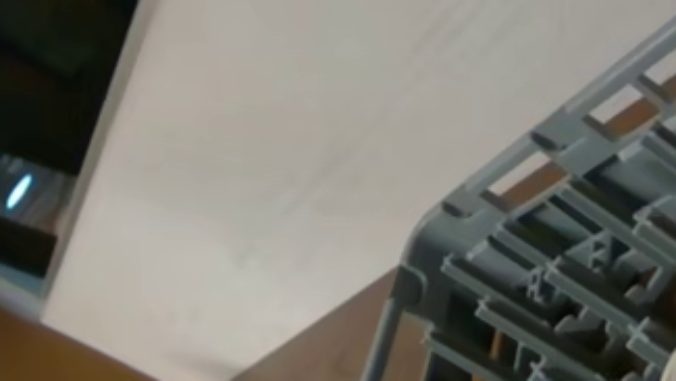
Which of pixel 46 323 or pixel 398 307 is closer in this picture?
pixel 398 307

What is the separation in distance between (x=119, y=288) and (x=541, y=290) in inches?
32.75

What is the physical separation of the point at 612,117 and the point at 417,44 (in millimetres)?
207

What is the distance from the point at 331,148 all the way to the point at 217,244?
29.3 centimetres

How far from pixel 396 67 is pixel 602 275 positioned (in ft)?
0.840

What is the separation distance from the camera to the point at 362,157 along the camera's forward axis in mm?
666

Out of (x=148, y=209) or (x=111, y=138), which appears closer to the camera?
(x=111, y=138)

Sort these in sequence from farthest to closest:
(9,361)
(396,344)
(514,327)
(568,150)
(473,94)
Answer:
(9,361), (473,94), (396,344), (568,150), (514,327)

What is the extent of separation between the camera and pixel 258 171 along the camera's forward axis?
74.7 cm

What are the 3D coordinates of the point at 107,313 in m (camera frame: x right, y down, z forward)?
(-0.400, 0.215, 1.217)

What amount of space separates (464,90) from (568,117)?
19.4 cm

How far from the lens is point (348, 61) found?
0.581m

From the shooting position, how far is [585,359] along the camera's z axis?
1.172ft

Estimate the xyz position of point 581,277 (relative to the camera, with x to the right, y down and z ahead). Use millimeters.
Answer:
(113, 40, 304)

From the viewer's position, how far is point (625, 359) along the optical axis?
35.5cm

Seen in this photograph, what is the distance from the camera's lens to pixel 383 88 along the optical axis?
0.588m

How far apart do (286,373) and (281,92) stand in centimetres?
46.9

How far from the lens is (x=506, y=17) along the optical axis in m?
0.493

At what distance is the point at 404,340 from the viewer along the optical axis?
44.3 cm

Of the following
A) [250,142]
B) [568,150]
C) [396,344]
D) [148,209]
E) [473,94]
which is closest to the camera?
[568,150]

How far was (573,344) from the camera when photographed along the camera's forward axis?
358mm

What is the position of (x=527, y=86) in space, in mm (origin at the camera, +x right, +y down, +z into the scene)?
(152, -83, 530)

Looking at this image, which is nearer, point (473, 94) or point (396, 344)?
point (396, 344)
